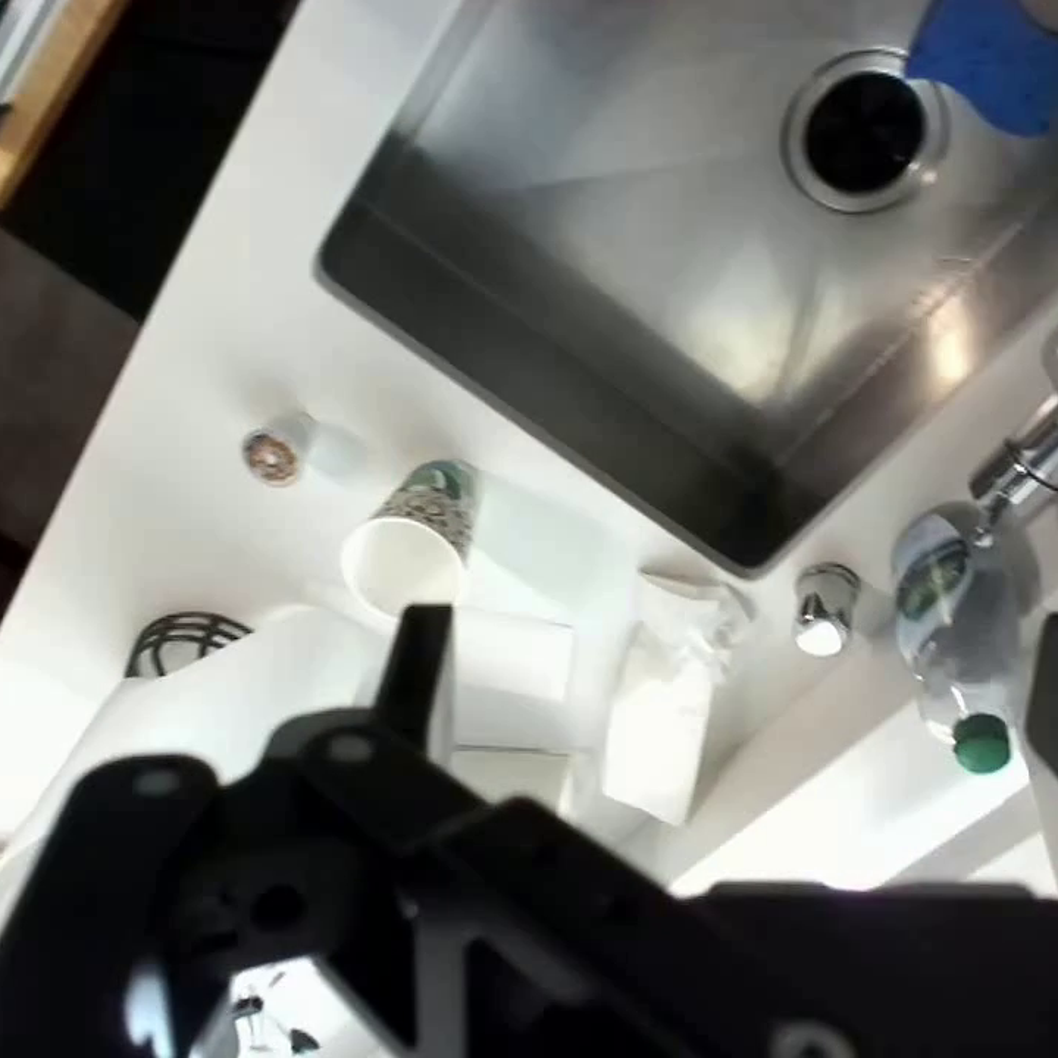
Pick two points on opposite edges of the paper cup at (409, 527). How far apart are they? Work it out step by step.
Physical size ≈ 11.1 cm
Edge pixels: (396, 617), (419, 466)
Apparent size = sqrt((419 - 396)^2 + (617 - 466)^2) = 153 px
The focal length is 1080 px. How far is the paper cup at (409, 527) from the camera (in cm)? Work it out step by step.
Distance = focal length * physical size / apparent size = 1080 * 11.1 / 153 = 78.4 cm
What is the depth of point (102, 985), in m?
0.081
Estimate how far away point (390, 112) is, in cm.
70.1
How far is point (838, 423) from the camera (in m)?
0.894
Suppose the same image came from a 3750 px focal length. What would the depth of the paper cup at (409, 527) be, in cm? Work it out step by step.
Distance = focal length * physical size / apparent size = 3750 * 11.1 / 153 = 272.1 cm
